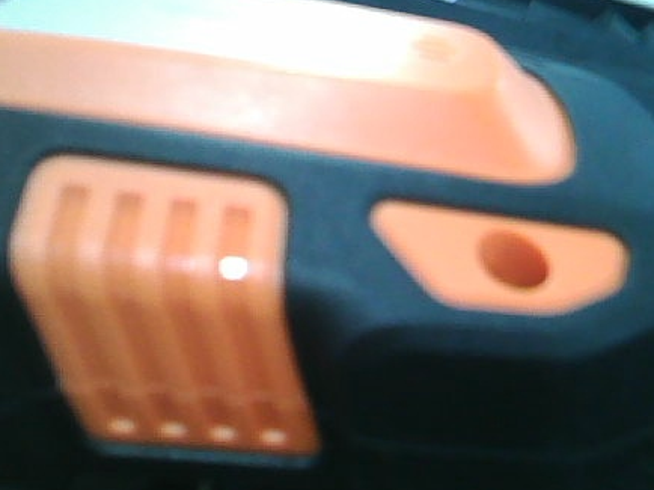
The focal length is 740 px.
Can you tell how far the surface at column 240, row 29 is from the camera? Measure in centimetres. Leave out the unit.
8.4
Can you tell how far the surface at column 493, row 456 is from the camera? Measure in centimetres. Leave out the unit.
6.2
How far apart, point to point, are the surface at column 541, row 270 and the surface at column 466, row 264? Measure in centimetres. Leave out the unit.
0.6
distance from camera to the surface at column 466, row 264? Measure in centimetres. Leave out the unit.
6.0
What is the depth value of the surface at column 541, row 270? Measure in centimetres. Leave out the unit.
6.1
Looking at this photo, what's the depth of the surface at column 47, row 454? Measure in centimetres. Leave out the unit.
7.0
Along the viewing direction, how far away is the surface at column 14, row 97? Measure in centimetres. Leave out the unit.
6.7
